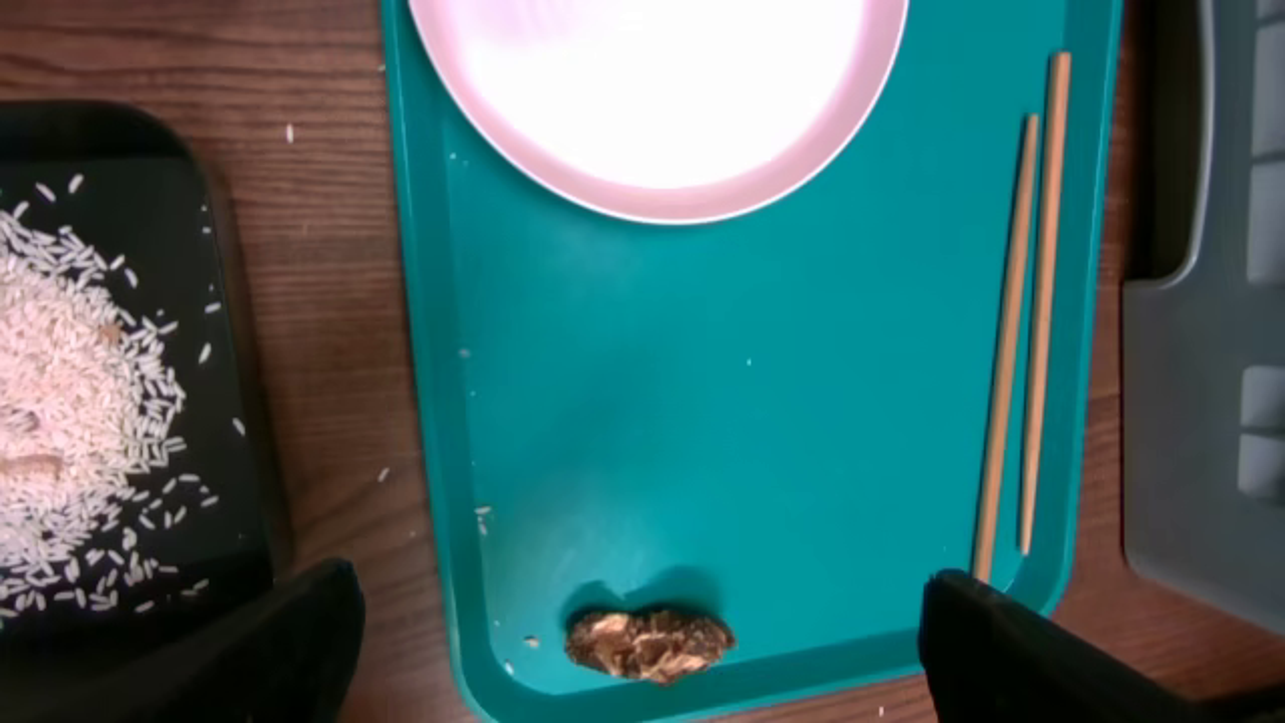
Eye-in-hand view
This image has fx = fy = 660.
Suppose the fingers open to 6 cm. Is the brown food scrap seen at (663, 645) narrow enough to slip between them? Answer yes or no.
yes
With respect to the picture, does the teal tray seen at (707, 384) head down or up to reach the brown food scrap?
down
